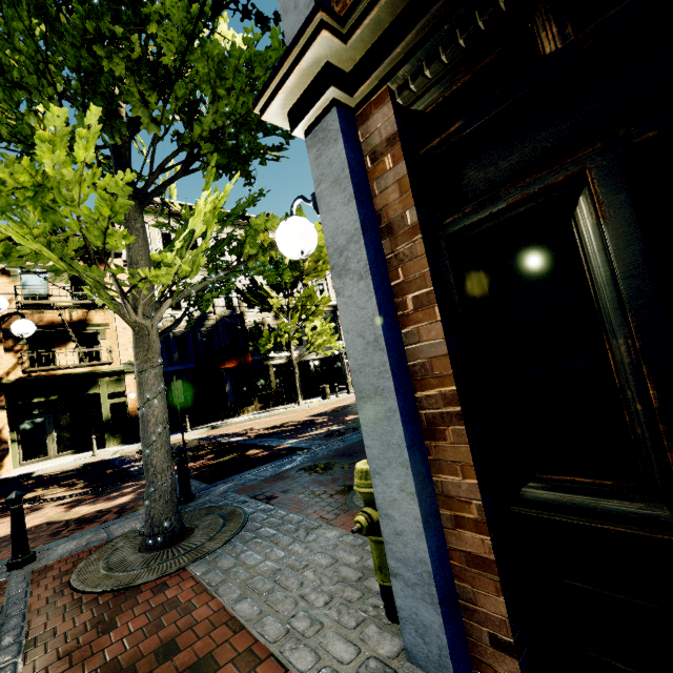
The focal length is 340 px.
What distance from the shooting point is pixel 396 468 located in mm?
1766

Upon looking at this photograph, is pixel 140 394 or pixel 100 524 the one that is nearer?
pixel 140 394

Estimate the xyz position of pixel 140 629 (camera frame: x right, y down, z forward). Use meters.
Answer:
(-1.49, 2.22, 2.55)

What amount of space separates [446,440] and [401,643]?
1268 millimetres

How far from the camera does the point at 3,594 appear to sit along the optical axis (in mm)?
3549

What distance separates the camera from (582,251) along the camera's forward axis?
144 centimetres

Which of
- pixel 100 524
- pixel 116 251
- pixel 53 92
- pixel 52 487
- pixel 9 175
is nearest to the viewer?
pixel 9 175

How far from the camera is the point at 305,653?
1990 millimetres

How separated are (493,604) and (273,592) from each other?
1773 millimetres

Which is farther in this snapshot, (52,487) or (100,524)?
(52,487)

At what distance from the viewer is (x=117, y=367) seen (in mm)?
17516

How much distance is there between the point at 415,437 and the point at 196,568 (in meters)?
2.86

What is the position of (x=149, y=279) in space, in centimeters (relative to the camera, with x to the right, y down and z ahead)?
(-168, -52, 304)

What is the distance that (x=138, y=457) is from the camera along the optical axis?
12562 millimetres

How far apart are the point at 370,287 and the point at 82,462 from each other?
1743 centimetres

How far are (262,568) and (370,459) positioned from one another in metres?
1.97

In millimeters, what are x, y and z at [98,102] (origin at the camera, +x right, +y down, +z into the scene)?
(-2535, -2491, 3582)

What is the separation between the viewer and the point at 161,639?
2391mm

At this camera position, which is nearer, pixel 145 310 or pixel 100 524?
pixel 145 310

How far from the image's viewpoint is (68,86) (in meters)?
3.54

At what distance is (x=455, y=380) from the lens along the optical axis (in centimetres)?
167

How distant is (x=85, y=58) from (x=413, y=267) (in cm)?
409

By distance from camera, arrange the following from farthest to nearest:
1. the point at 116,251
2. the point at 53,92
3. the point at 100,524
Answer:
the point at 116,251 > the point at 100,524 > the point at 53,92
